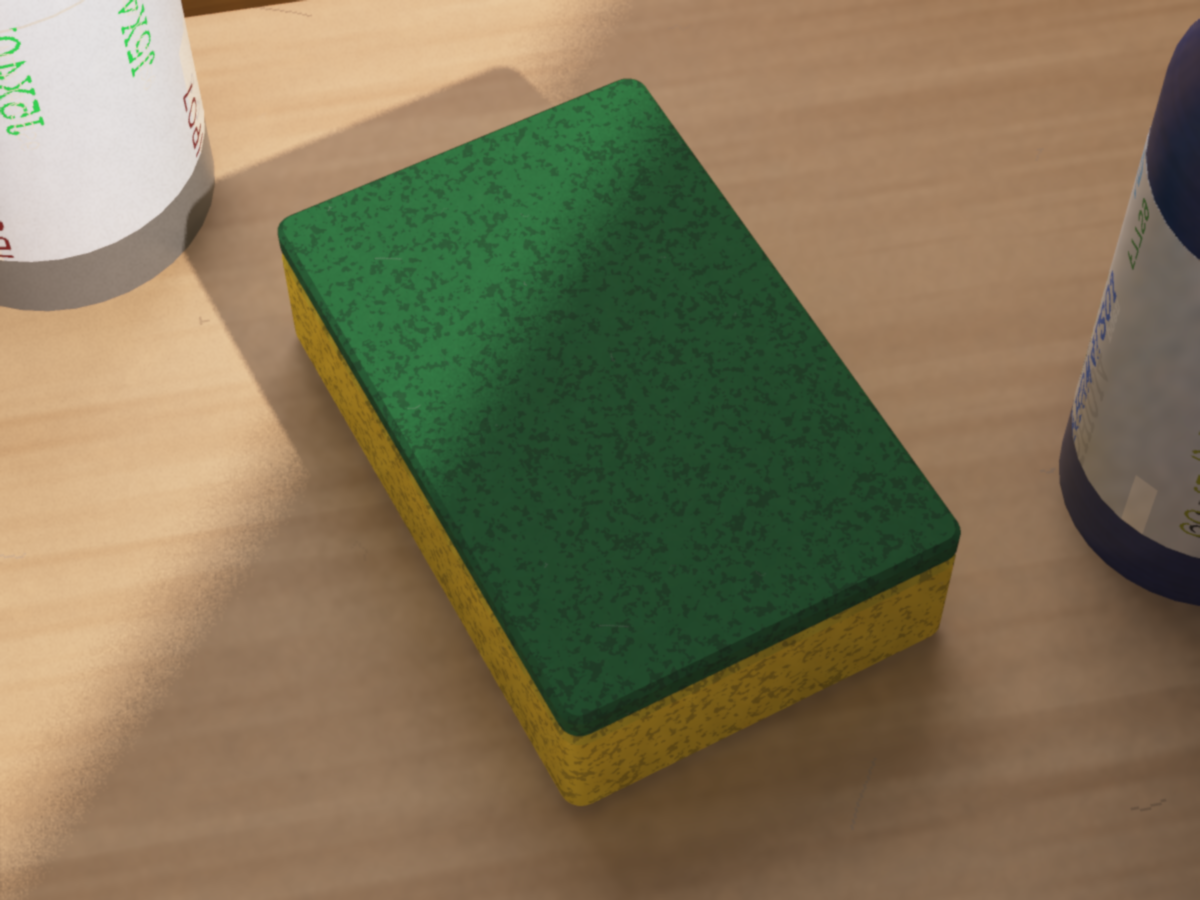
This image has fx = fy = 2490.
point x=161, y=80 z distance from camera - 0.424 metres
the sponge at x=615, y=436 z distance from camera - 0.398 metres
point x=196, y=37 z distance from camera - 0.487 metres
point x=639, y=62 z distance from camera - 0.483 metres
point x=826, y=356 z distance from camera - 0.406 metres
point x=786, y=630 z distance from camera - 0.381 metres
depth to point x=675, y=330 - 0.409 metres
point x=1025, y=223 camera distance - 0.461 metres
